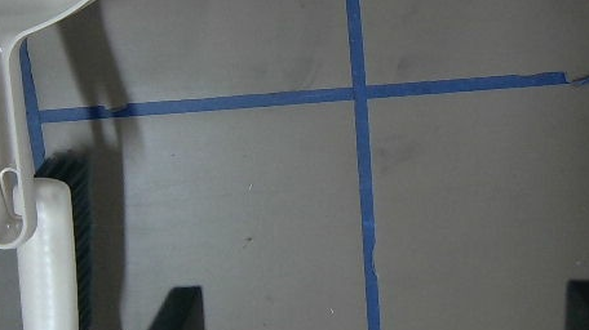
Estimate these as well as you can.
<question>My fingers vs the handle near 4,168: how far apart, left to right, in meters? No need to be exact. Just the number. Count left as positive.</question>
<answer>0.22</answer>
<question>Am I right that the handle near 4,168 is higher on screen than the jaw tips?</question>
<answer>yes</answer>
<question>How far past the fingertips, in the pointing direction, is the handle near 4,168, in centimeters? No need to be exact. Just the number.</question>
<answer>20</answer>
